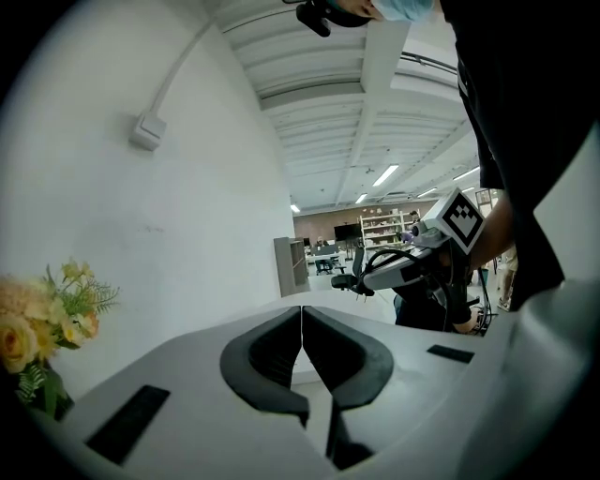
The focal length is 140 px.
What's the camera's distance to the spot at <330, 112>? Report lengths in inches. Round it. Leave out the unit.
60
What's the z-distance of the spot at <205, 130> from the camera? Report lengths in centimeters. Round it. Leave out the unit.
47
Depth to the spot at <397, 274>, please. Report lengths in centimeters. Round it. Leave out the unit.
16
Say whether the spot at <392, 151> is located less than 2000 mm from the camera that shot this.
No.
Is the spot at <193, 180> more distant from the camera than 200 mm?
Yes.
